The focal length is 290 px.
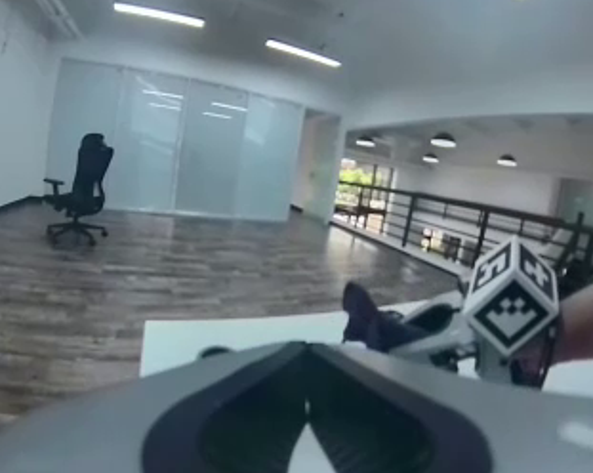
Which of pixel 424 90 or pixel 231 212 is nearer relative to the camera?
pixel 424 90

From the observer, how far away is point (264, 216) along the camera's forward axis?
4.88 meters

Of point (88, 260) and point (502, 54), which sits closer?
point (88, 260)

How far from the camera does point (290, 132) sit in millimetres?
4686

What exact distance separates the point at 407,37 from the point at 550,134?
306.0 cm

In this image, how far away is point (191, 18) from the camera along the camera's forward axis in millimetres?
2737

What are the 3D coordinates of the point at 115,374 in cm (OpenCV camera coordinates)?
(-82.6, 65.6, 115.9)

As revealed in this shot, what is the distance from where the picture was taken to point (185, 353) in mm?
409

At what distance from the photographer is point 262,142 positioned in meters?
4.52

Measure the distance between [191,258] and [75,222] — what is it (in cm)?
124.9

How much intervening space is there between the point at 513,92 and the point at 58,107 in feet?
19.04

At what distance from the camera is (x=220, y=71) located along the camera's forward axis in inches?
154.67

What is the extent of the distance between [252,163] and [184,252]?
225.9cm

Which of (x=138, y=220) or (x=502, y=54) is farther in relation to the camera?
(x=138, y=220)

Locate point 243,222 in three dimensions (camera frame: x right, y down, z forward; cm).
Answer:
(-83.5, -21.8, 445.3)

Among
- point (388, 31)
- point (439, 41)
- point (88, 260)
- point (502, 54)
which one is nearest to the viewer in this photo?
point (88, 260)

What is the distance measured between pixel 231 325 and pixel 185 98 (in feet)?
14.07

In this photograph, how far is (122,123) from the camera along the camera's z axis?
357.3 centimetres

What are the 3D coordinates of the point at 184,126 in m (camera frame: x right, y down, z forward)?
(-1.695, -1.618, 3.948)

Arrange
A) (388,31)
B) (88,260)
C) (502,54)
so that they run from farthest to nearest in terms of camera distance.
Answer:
(388,31)
(502,54)
(88,260)

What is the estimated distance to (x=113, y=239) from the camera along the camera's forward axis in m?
2.70

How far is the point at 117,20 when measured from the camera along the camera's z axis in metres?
3.08

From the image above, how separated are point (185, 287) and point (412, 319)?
6.687 feet
